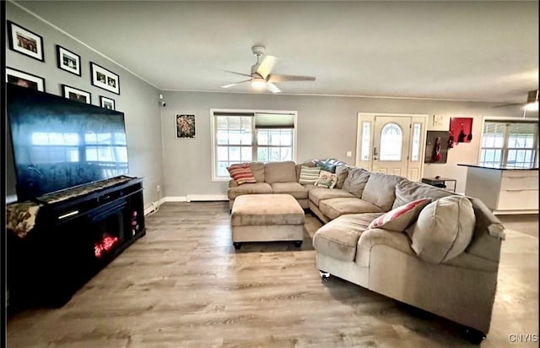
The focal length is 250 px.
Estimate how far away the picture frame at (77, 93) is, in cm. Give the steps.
Edges: (62, 90), (91, 99)
True size ~ 33.9 cm
Size in pixels = sqrt((91 - 62)**2 + (99 - 90)**2) = 30 px
Depth = focal length * true size / size in pixels = 250 * 33.9 / 30 = 282.5 cm
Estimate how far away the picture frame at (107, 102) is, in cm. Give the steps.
Edges: (99, 101), (115, 105)
True size ~ 21.7 cm
Size in pixels = sqrt((115 - 99)**2 + (105 - 101)**2) = 16 px
Depth = focal length * true size / size in pixels = 250 * 21.7 / 16 = 339.1 cm
